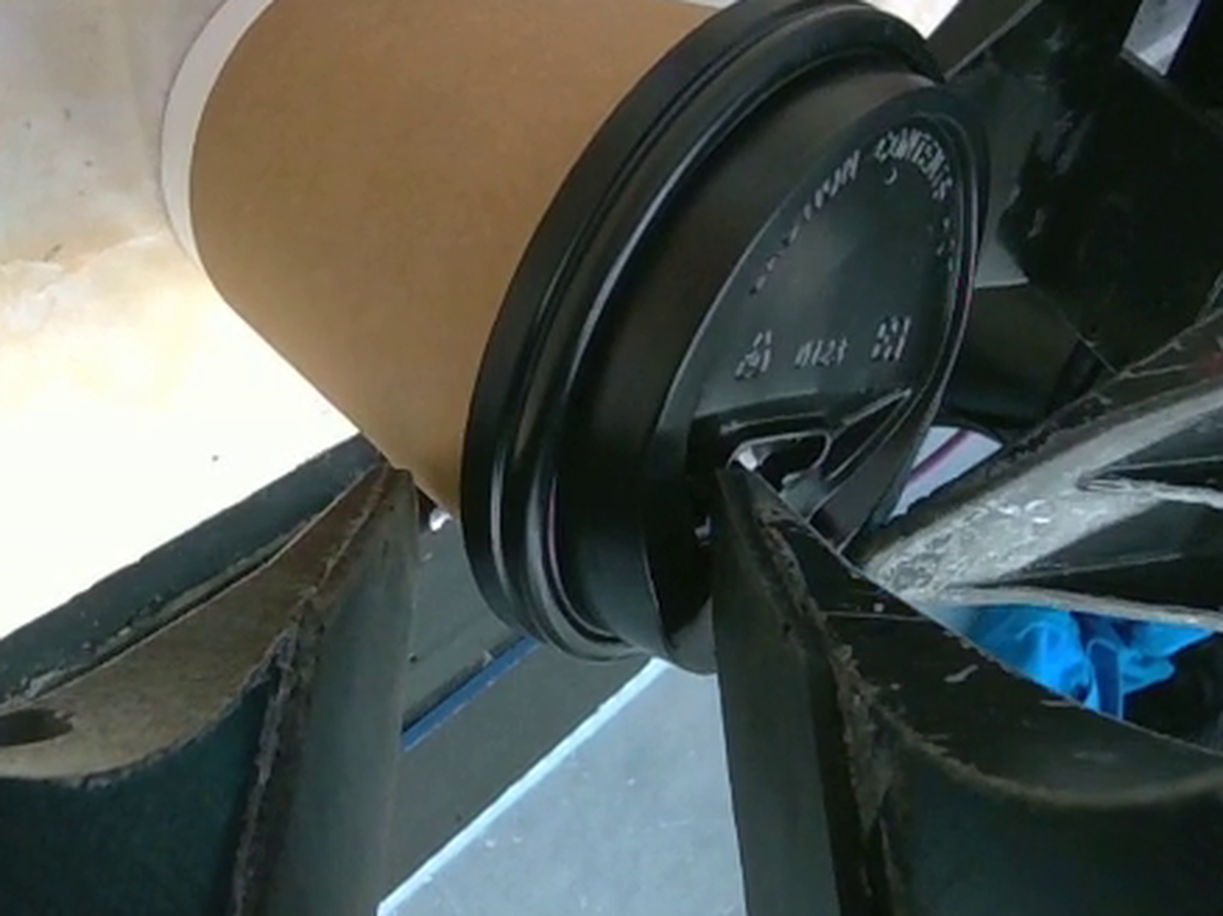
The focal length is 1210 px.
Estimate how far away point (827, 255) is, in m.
0.135
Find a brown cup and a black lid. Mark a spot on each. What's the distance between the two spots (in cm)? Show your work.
Brown cup: at (403, 79), depth ~ 14.9 cm
Black lid: at (732, 314), depth ~ 12.5 cm
Offset in the image plane ~ 4.7 cm
Depth offset = 14.9 - 12.5 = 2.4 cm
Distance = sqrt(offset in the image plane**2 + depth offset**2) = sqrt(4.7**2 + 2.4**2) = 5.3 cm
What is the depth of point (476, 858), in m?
0.352
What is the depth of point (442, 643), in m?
0.298
